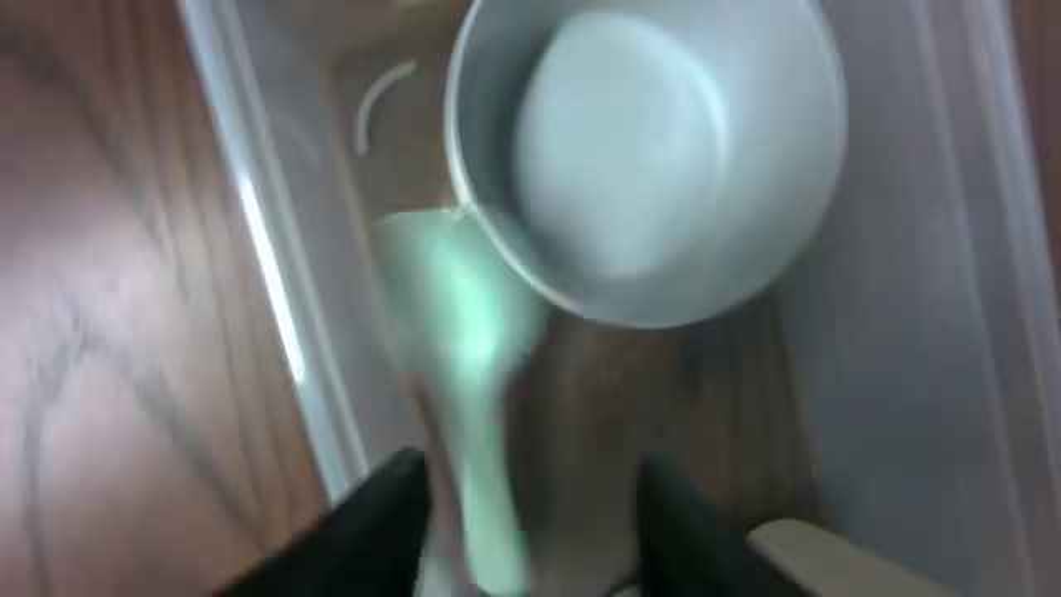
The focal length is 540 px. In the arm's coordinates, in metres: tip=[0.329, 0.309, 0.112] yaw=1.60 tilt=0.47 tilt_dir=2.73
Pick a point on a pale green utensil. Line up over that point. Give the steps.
Pale green utensil: at (466, 365)
Going straight down, the gripper lands at: (462, 382)
Error right in the image ≈ 0.001 m
Error up in the image ≈ 0.007 m
Image right, in the arm's axes = (cos(yaw), sin(yaw)) = (cos(1.60), sin(1.60)) = (-0.029, 1.000)
Image up, in the arm's axes = (-sin(yaw), cos(yaw)) = (-1.000, -0.029)
Move = error right · image right + error up · image up = 0.001 · (-0.029, 1.000) + 0.007 · (-1.000, -0.029) = (-0.007, 0.001) m
New position = tip + move = (0.329, 0.309) + (-0.007, 0.001) = (0.322, 0.310) m
Distance to move = √((-0.007)² + 0.001²) = 0.007 m
Already lined up (within 0.02 m)? 0.007 < 0.02, so yes
